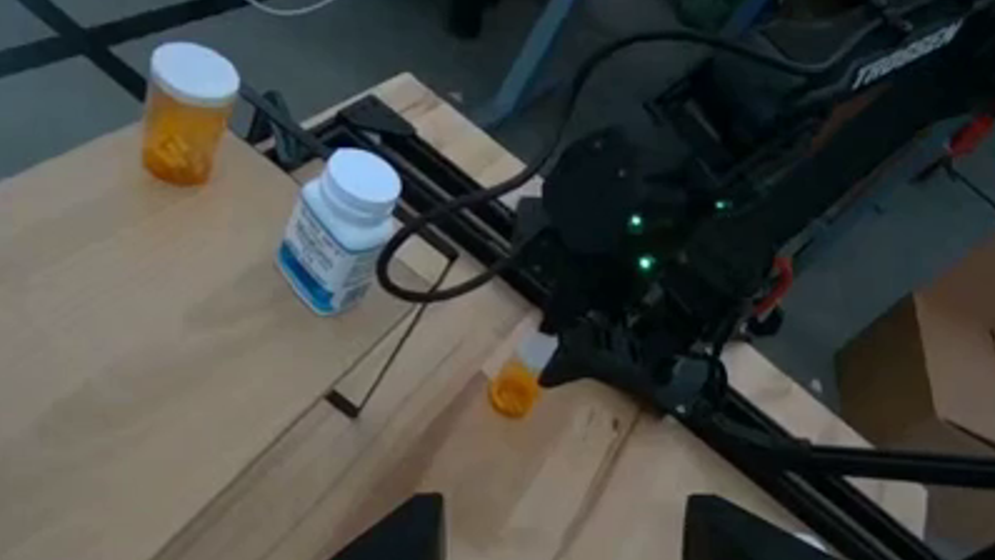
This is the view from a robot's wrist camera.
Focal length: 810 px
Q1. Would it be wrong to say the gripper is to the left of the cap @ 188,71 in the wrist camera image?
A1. Yes.

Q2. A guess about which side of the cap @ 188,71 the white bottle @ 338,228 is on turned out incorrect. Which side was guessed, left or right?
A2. Left.

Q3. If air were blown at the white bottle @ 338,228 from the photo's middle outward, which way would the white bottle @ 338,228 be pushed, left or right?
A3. Left.

